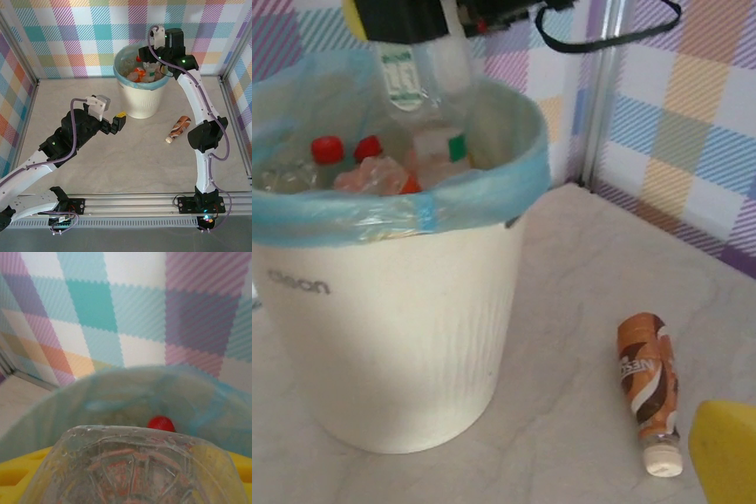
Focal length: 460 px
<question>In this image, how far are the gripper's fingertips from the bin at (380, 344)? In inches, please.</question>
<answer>roughly 10.5 inches</answer>
